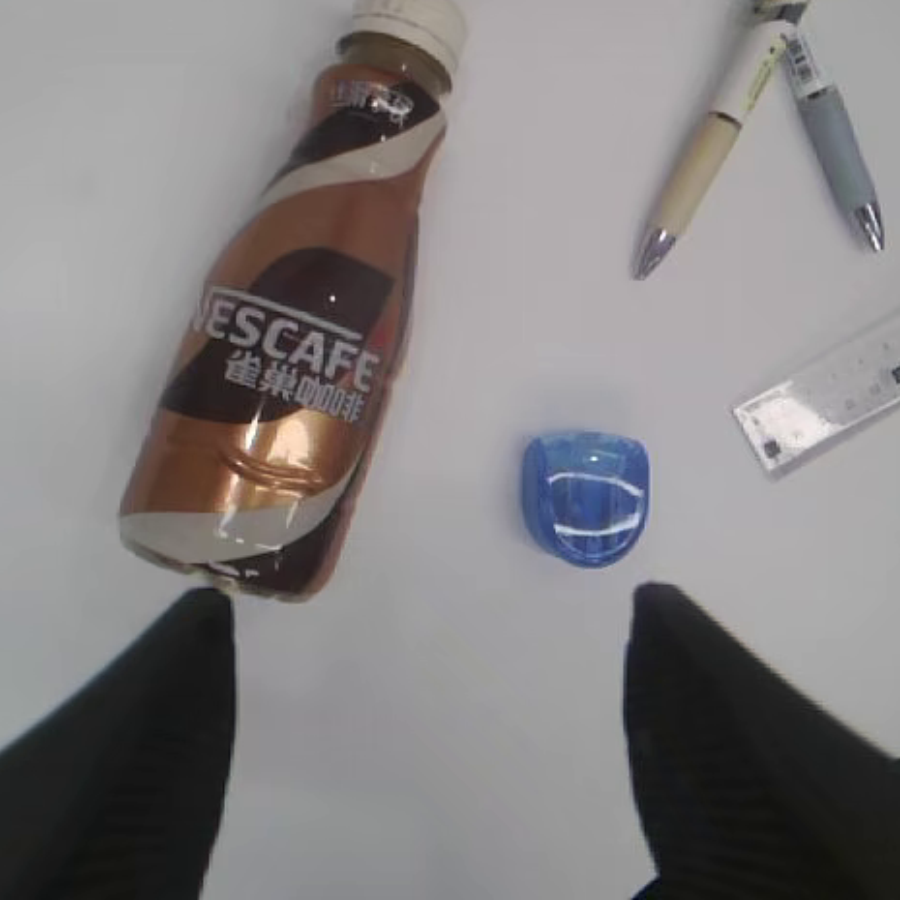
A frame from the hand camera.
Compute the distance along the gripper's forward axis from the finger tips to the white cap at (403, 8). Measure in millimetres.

Roughly 168 millimetres.

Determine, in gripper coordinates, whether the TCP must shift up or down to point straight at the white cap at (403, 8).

Up.

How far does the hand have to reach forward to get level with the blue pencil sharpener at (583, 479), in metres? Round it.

Roughly 0.16 metres.

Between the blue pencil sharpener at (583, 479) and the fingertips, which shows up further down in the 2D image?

The fingertips.

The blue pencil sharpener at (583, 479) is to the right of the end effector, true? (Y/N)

Y.

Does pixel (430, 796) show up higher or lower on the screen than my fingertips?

Lower.

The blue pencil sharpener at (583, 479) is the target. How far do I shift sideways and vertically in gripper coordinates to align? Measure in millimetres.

47 millimetres right, 50 millimetres down.

